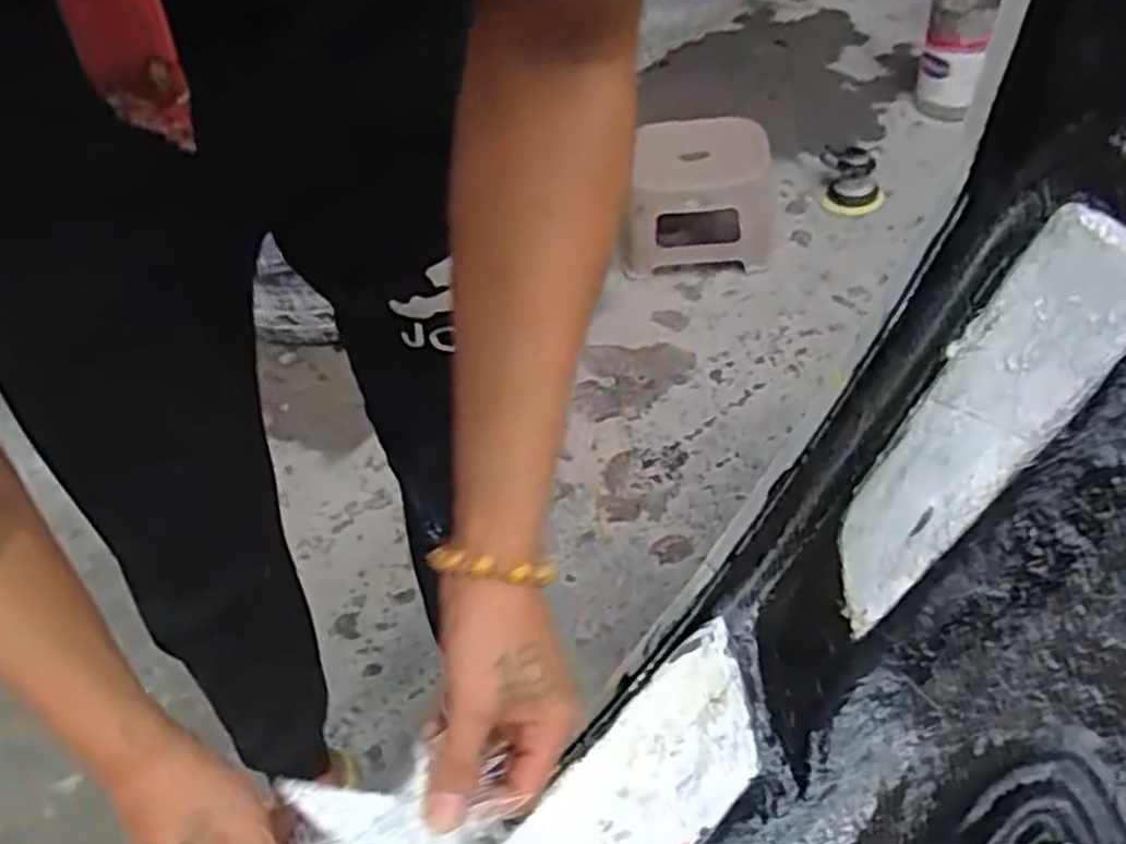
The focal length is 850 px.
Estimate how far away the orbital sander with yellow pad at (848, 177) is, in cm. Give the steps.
Edges: (852, 145), (852, 217)
Actual size ≈ 13.9 cm
Size in pixels = 217 − 145 = 72 px
Depth = focal length × actual size / size in pixels = 850 × 13.9 / 72 = 164.1 cm
